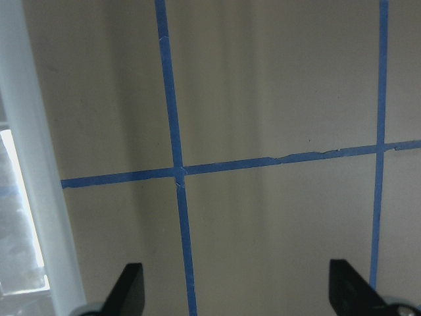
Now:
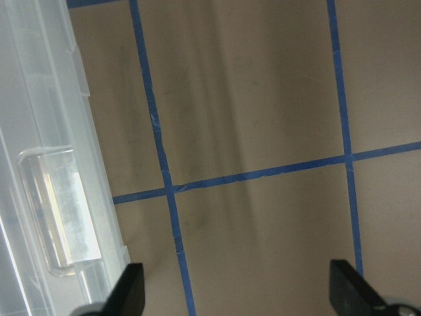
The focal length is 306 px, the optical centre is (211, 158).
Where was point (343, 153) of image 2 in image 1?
[172, 165]
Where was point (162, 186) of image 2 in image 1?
out of view
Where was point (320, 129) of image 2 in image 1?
[142, 135]
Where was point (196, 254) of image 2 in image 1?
out of view
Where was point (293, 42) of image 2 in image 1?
[104, 19]
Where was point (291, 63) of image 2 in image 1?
[102, 47]
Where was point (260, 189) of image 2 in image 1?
[65, 204]
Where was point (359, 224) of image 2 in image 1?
[191, 248]
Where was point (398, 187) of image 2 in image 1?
[240, 209]
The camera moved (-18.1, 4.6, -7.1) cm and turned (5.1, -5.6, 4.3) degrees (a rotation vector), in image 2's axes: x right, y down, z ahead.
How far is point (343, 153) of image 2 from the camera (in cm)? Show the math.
Same point in image 1: (172, 165)
Lens distortion: small
Corrected for the turn = (172, 165) rotated by (-5.1, 5.6, -4.3) degrees = (204, 194)
Shift in x = 204 − 343 = -139 px
Pixels from centre = 204 − 211 = -7 px
Depth = (focal length × move right − pixels from centre × move ahead) / shift = (306 × (-18.1) − (-7) × (-7.1)) / (-139) = (-5538.6 − 49.7) / (-139) = -5588.3 / (-139) = 40.2 cm
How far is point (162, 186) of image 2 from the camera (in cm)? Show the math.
Same point in image 1: out of view, so can't triangulate
Estimated depth ≈ 39.1 cm
